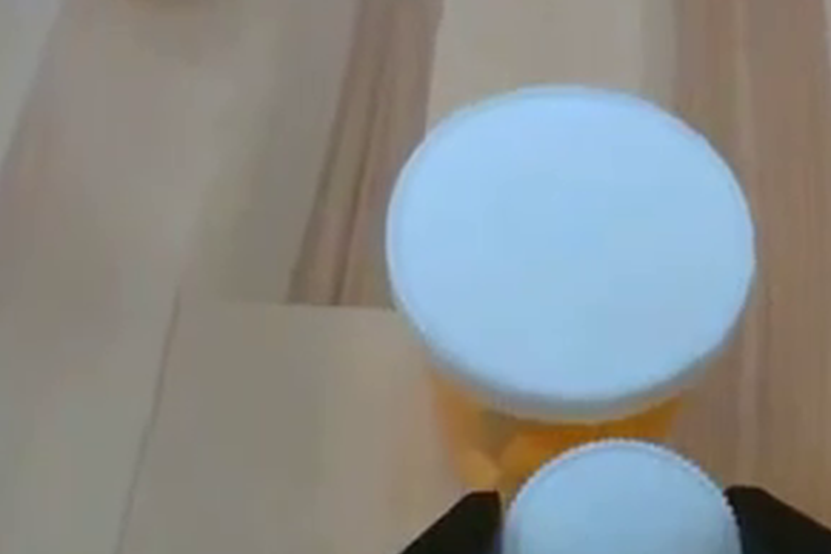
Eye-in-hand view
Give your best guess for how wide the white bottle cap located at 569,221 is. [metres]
About 0.043 metres.

